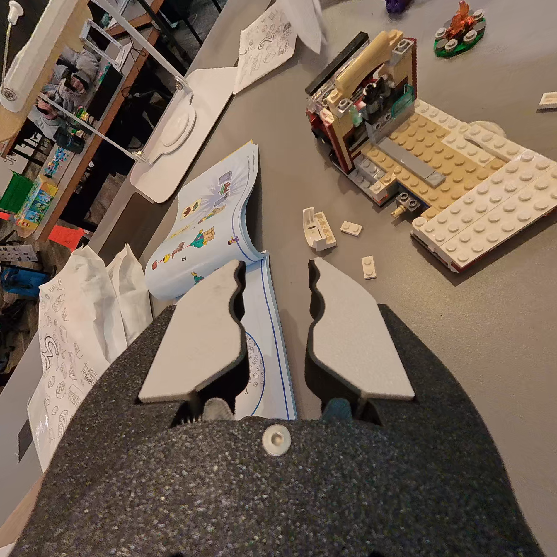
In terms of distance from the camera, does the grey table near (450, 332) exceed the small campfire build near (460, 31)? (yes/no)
No
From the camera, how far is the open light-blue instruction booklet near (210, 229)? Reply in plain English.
The depth at the open light-blue instruction booklet near (210, 229) is 21.0 cm.
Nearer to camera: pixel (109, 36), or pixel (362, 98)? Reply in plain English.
When pixel (109, 36) and pixel (362, 98) are compared by distance to the camera, the closer is pixel (362, 98).
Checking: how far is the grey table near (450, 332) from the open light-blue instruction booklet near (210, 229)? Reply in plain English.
The distance of the grey table near (450, 332) from the open light-blue instruction booklet near (210, 229) is about 19.2 cm.
